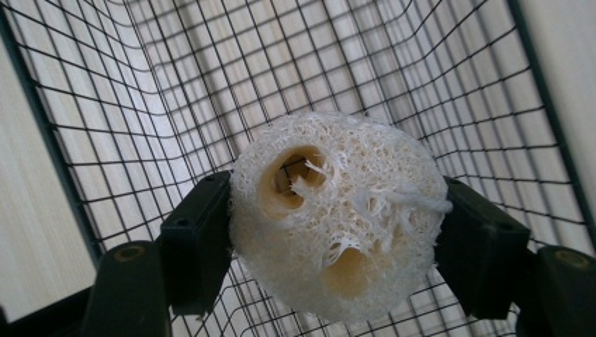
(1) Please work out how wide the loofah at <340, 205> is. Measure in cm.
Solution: 5.2 cm
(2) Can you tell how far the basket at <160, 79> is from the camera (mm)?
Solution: 174 mm
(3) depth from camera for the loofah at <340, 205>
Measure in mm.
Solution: 70 mm
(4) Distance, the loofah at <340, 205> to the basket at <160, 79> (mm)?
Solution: 148 mm
